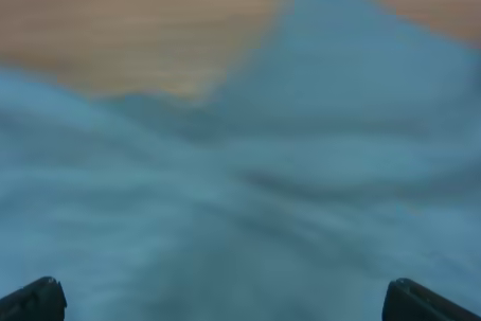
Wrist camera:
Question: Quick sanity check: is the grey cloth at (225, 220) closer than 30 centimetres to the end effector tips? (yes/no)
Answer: yes

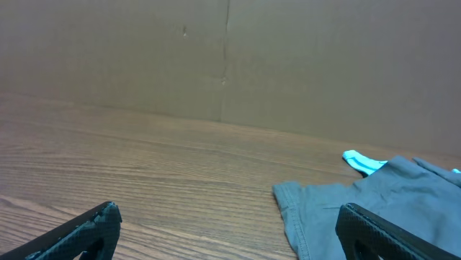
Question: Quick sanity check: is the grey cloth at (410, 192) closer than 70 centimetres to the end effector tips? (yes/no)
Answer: yes

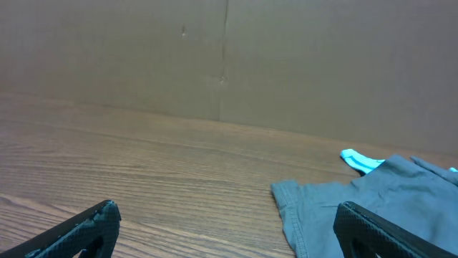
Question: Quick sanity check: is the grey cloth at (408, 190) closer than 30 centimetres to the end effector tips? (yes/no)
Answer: no

